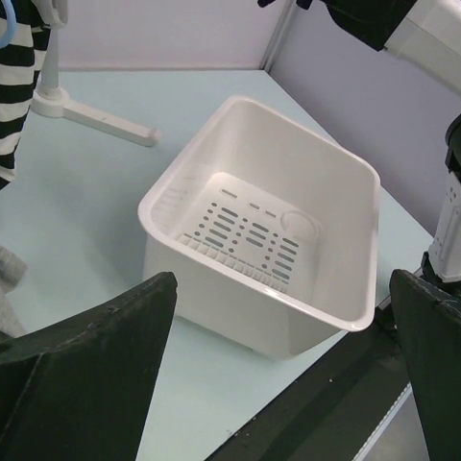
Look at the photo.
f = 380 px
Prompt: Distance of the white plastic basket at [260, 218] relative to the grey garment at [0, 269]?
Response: My estimate is 36.8 centimetres.

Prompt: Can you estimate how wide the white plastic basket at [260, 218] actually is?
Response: Approximately 27.4 centimetres.

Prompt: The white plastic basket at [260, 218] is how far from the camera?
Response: Close to 65.0 centimetres.

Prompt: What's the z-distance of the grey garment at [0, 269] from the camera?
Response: The grey garment at [0, 269] sits about 41.8 centimetres away.

